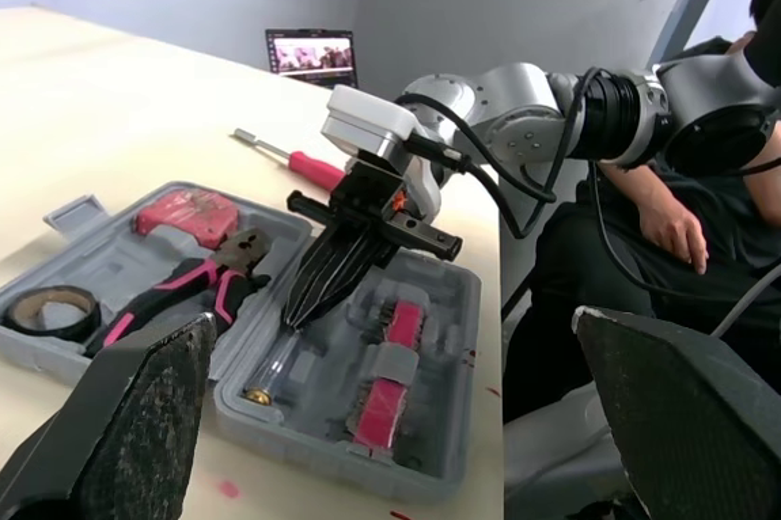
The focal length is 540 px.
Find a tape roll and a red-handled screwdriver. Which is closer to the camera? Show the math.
Tape roll: pixel (22, 319), depth ≈ 26.2 cm
Red-handled screwdriver: pixel (323, 174), depth ≈ 48.9 cm
Compare the depths: 26.2 < 48.9
Closer to the camera: tape roll
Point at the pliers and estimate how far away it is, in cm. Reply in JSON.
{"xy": [227, 269], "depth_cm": 32.8}
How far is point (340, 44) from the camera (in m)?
1.222
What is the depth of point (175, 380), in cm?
8.3
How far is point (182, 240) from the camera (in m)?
0.345
